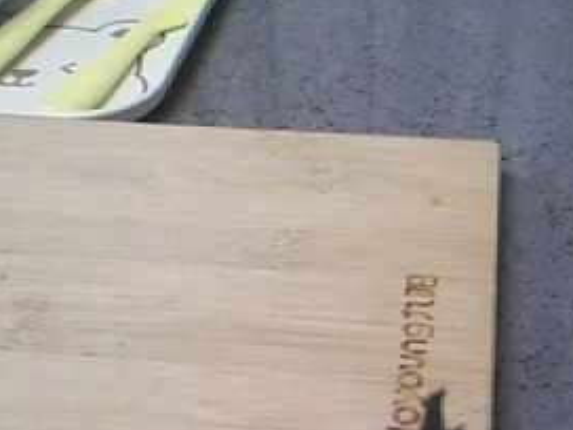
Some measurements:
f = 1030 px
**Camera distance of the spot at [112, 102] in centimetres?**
Maybe 45.0 cm.

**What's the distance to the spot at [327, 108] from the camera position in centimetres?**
Its depth is about 45.2 cm.

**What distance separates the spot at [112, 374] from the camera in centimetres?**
30.6 cm or so.

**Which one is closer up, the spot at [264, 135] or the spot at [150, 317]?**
Should be the spot at [150, 317].

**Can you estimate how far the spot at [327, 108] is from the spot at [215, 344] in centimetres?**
approx 16.8 cm

